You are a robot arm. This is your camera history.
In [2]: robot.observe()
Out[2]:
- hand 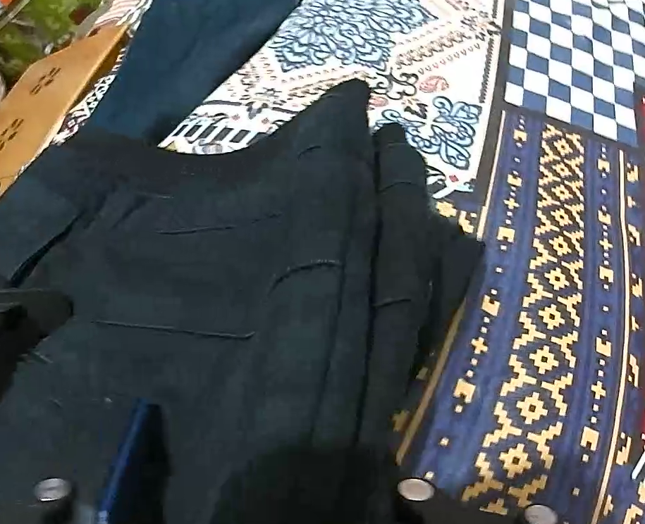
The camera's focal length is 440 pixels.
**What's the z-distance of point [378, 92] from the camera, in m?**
0.227

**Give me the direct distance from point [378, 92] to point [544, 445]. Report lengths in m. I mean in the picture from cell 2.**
0.187

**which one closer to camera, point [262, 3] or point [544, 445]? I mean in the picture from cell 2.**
point [544, 445]

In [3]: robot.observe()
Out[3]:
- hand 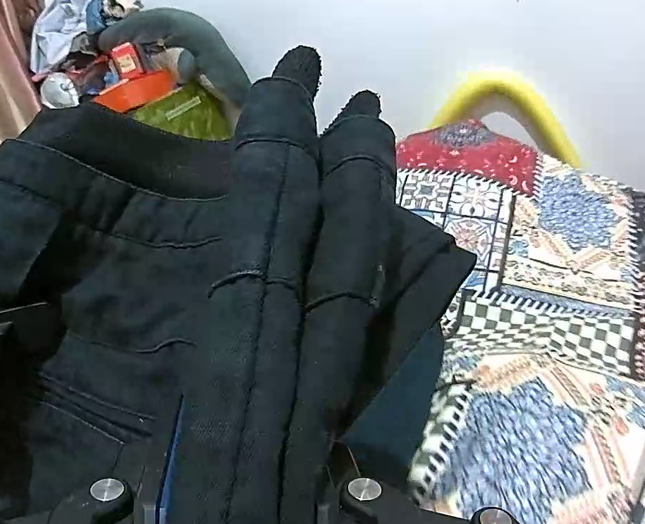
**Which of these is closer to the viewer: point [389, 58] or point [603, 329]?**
point [603, 329]

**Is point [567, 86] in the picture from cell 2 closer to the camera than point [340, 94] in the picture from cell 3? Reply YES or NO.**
YES

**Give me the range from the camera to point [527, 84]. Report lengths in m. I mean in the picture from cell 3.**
1.111

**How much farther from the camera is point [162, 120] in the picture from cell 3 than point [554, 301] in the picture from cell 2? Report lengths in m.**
1.147

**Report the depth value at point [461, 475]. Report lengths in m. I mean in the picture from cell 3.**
0.245

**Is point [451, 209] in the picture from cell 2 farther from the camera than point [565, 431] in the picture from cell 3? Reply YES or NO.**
NO

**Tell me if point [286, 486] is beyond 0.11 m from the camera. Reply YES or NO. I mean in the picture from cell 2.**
NO

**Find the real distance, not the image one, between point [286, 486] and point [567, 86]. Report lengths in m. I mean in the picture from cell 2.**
0.249

